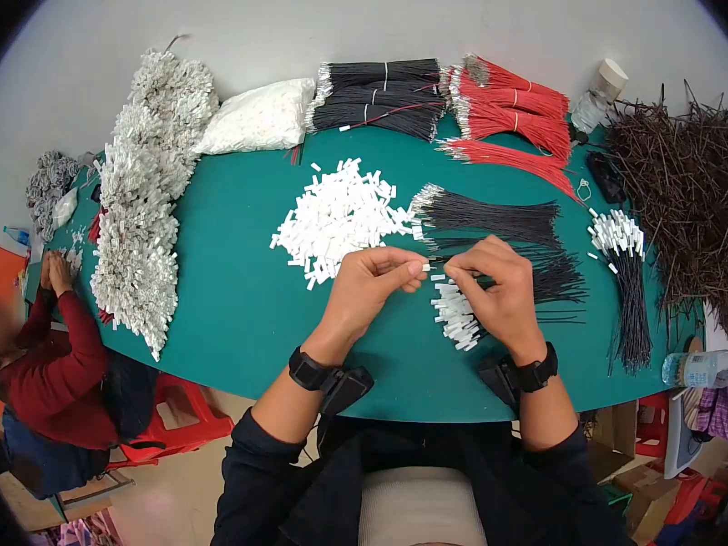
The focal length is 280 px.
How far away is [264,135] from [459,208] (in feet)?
1.13

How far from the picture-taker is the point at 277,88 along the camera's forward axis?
1.421ft

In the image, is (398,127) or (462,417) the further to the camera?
(398,127)

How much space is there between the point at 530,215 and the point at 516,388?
0.26 meters

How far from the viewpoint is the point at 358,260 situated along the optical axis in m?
0.30

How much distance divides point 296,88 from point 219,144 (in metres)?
0.18

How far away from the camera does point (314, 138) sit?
17.65 inches

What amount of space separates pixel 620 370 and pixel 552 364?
223 mm

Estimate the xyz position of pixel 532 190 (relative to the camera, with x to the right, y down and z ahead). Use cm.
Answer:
(27.2, -13.5, 38.1)

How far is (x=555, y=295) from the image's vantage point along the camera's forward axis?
347 mm

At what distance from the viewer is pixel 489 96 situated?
386 millimetres

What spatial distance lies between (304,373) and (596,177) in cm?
59.9

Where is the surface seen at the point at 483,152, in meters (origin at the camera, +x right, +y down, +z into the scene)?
(0.194, -0.199, 0.400)

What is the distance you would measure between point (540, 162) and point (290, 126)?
0.43 metres

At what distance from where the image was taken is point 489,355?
12.47 inches

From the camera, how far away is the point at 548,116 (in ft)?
1.24

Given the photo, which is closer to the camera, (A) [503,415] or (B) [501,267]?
(B) [501,267]

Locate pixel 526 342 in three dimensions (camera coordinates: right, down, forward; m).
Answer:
(0.166, 0.070, 0.245)

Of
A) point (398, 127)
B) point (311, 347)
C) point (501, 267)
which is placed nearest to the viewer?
point (501, 267)

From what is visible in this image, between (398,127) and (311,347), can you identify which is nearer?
(311,347)

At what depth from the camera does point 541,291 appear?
0.35 meters

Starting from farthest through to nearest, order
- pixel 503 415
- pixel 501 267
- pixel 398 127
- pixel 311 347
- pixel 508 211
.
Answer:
pixel 398 127
pixel 508 211
pixel 503 415
pixel 311 347
pixel 501 267

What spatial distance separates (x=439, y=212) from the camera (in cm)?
38.1
